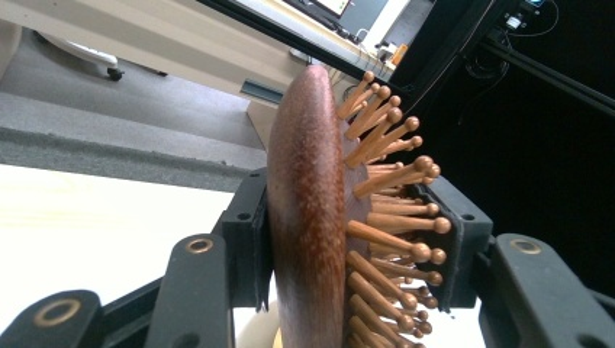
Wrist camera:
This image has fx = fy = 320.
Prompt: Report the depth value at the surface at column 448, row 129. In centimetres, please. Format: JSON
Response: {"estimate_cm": 137.3}

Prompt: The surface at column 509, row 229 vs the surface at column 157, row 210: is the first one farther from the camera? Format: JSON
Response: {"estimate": true}

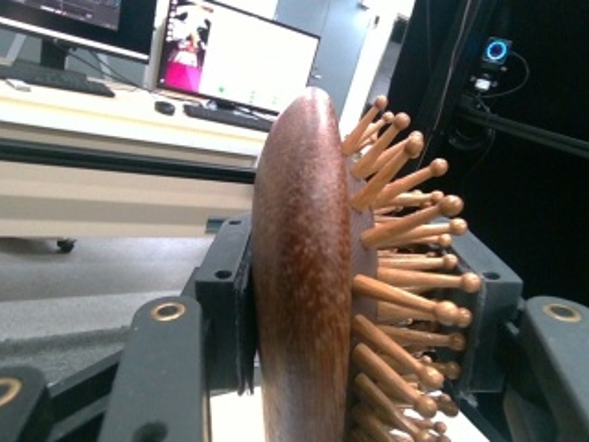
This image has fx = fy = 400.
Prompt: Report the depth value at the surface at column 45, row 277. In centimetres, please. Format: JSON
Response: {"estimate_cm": 153.5}

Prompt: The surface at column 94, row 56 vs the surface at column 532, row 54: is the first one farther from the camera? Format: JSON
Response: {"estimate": true}

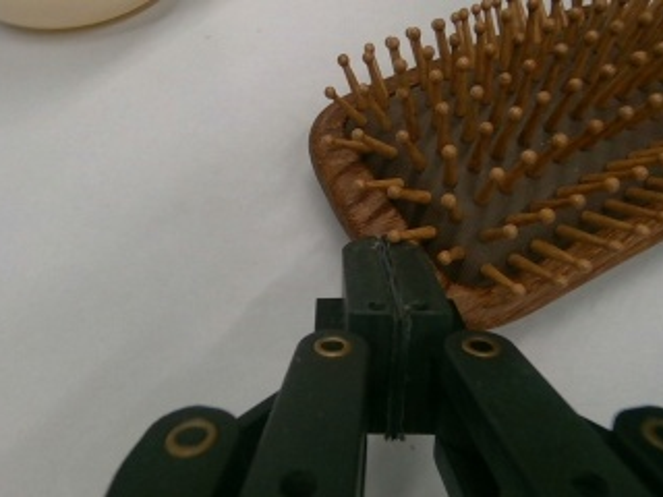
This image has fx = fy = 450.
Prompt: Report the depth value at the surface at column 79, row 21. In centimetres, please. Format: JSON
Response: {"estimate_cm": 17.4}

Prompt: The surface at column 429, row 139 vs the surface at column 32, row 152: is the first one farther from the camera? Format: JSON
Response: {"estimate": false}

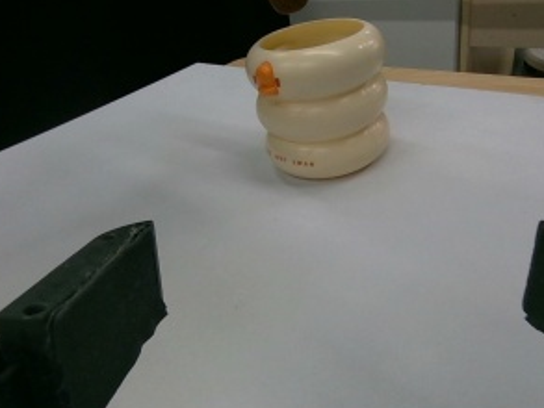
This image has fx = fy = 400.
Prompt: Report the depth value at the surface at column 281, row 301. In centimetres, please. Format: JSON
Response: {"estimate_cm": 22.4}

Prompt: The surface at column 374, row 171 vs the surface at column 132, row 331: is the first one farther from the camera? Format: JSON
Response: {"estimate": true}

